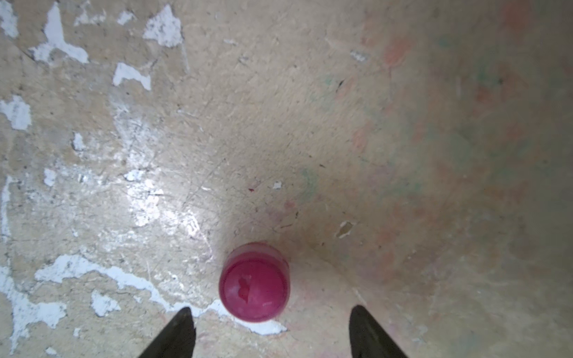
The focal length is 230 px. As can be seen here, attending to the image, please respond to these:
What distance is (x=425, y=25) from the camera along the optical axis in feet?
0.325

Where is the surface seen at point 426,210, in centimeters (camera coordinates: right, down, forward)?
(6.5, 1.4, 11.4)

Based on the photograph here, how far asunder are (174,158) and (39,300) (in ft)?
0.345

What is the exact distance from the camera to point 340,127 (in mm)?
105

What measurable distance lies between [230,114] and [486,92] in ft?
0.355

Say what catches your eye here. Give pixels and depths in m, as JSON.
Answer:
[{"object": "round magenta lid", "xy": [253, 283], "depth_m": 0.103}, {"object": "table", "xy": [444, 159], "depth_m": 0.110}]

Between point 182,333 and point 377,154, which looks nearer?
point 182,333

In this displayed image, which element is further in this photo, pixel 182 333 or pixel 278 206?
pixel 278 206

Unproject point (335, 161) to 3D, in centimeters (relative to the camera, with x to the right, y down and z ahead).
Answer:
(2.2, -0.7, 10.7)

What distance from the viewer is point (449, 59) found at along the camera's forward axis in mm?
102

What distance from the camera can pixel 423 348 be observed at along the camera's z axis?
13.1 centimetres

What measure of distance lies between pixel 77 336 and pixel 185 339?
0.088 metres

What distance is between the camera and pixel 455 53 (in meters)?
0.102

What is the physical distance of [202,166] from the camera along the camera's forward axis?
104 millimetres

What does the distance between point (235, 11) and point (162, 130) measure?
5.4 centimetres

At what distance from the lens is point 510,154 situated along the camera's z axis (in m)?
0.111

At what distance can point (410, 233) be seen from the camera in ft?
0.382

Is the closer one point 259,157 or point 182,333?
point 182,333
